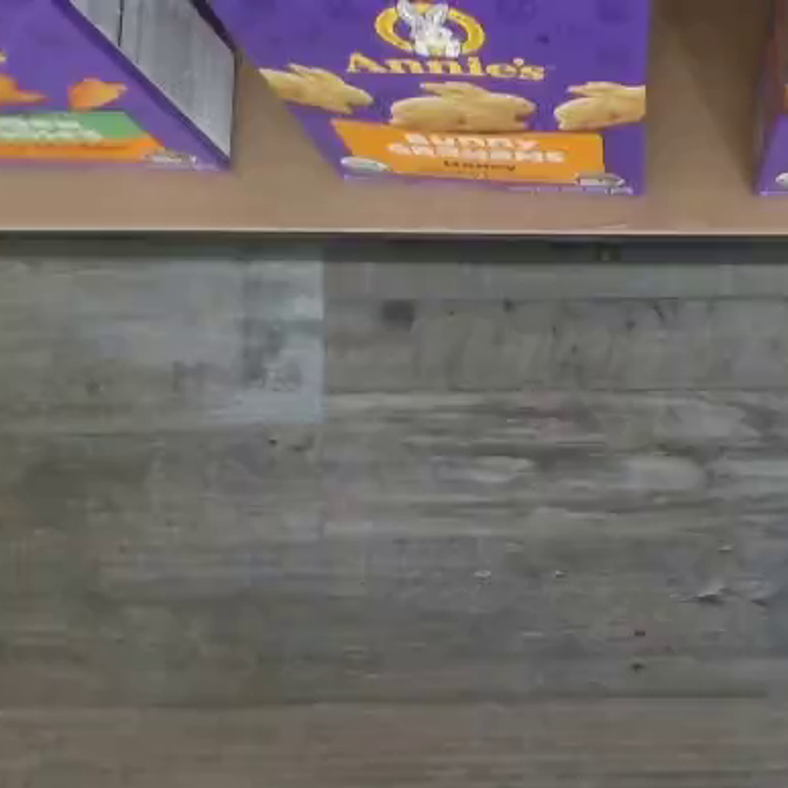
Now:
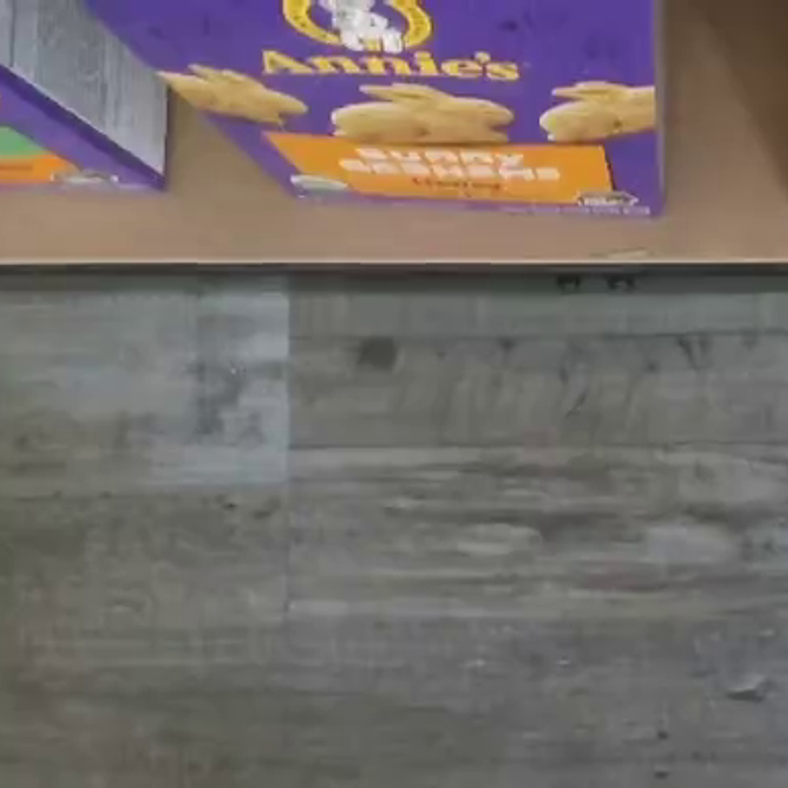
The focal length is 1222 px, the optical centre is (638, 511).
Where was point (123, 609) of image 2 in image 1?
[180, 529]
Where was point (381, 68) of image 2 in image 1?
[440, 69]
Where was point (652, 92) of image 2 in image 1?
[643, 91]
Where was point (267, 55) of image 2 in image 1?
[353, 57]
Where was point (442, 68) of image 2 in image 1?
[486, 70]
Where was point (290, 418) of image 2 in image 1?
[324, 368]
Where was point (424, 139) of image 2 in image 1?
[460, 127]
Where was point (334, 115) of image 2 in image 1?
[394, 106]
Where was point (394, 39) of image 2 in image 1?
[454, 47]
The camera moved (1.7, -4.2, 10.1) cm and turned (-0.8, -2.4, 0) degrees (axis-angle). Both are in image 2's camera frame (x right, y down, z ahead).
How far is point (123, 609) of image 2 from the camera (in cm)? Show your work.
Same point in image 1: (180, 529)
Lens distortion: small
With the camera's turn undone = (180, 529) rotated by (0.8, 2.4, 0) degrees = (238, 512)
Disparity in x = 238 - 123 = 115 px
Pixels from centre = 238 - 638 = -400 px
Depth = (focal length * move right - pixels from centre * move ahead) / disparity = (1222 * 1.7 - (-400) * 10.1) / 115 = (2077.4 - (-4040)) / 115 = 6117.4 / 115 = 53.2 cm
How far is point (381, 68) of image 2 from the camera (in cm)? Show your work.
Same point in image 1: (440, 69)
Lens distortion: small
With the camera's turn undone = (440, 69) rotated by (0.8, 2.4, 0) degrees = (491, 52)
Disparity in x = 491 - 381 = 110 px
Pixels from centre = 491 - 638 = -147 px
Depth = (focal length * move right - pixels from centre * move ahead) / disparity = (1222 * 1.7 - (-147) * 10.1) / 110 = (2077.4 - (-1484.7)) / 110 = 3562.1 / 110 = 32.4 cm
